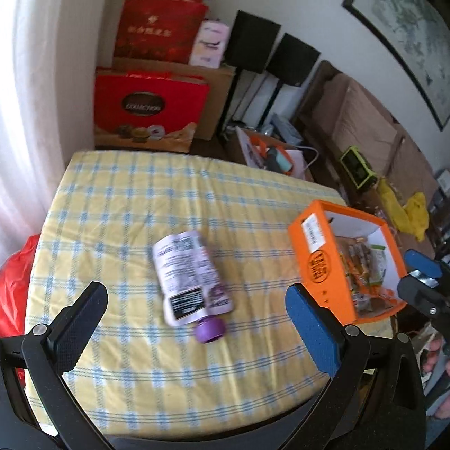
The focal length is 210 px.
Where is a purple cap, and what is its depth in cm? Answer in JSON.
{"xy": [210, 331], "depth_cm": 18.4}
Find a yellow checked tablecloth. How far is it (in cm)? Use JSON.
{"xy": [128, 193], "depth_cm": 28.7}
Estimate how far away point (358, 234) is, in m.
0.354
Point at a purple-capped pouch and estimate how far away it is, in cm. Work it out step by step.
Position in the image: (189, 277)
Opposite edges: (162, 293), (221, 282)
Apparent size = √((221 − 162)² + (293 − 282)²) = 60 px
Actual size ≈ 6.3 cm
Distance from the camera = focal length × actual size / apparent size = 210 × 6.3 / 60 = 22.1 cm
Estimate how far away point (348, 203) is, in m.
0.583
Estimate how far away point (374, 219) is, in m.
0.319
